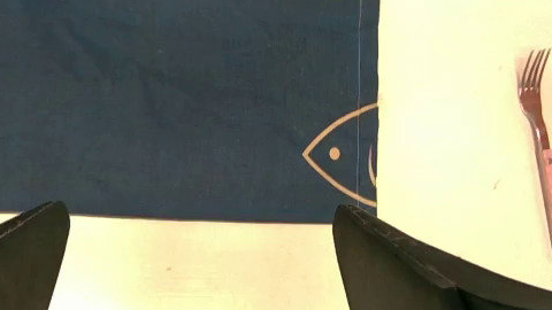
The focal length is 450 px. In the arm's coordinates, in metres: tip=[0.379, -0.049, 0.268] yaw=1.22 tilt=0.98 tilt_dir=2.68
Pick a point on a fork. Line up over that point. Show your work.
Fork: at (529, 84)
Going straight down, the gripper lands at: (165, 206)
Offset right in the picture ≈ 0.361 m
Offset up in the picture ≈ 0.123 m
Picture right, in the arm's axes = (cos(yaw), sin(yaw)) = (cos(1.22), sin(1.22)) = (0.344, 0.939)
Picture up, in the arm's axes = (-sin(yaw), cos(yaw)) = (-0.939, 0.344)
Move = offset right * picture right + offset up * picture up = 0.361 * (0.344, 0.939) + 0.123 * (-0.939, 0.344) = (0.009, 0.381) m
Target = tip + move = (0.379, -0.049) + (0.009, 0.381) = (0.388, 0.332) m
Distance to move = sqrt(0.009^2 + 0.381^2) = 0.381 m
Lined up before moving (within 0.02 m)? 0.381 >= 0.02, so no
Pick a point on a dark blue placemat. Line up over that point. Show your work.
Dark blue placemat: at (144, 47)
Going straight down, the gripper lands at: (165, 206)
Offset right in the picture ≈ -0.021 m
Offset up in the picture ≈ 0.138 m
Picture right, in the arm's axes = (cos(yaw), sin(yaw)) = (cos(1.22), sin(1.22)) = (0.344, 0.939)
Picture up, in the arm's axes = (-sin(yaw), cos(yaw)) = (-0.939, 0.344)
Move = offset right * picture right + offset up * picture up = -0.021 * (0.344, 0.939) + 0.138 * (-0.939, 0.344) = (-0.137, 0.028) m
Target = tip + move = (0.379, -0.049) + (-0.137, 0.028) = (0.242, -0.021) m
Distance to move = sqrt((-0.137)^2 + 0.028^2) = 0.140 m
Lined up before moving (within 0.02 m)? 0.140 >= 0.02, so no
